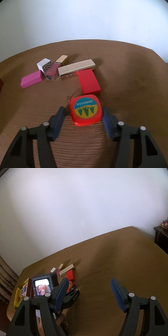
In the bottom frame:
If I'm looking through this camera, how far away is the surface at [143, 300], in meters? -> Around 0.057 meters.
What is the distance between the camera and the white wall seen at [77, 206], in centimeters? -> Close to 46.5 centimeters.
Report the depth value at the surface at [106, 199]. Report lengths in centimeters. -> Approximately 42.7 centimeters.
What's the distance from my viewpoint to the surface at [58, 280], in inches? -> Estimated at 14.6 inches.
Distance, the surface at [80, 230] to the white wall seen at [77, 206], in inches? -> The distance is about 6.8 inches.
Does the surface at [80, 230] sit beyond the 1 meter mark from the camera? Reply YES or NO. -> NO.
